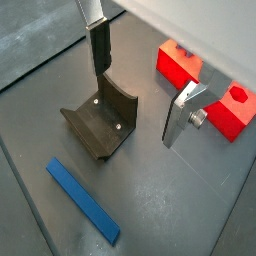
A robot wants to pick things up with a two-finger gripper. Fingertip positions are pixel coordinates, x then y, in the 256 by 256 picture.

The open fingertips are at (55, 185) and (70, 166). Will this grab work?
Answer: No

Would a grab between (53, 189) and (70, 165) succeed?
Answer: No

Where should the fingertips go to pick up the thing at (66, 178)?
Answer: [[74, 214], [91, 188]]

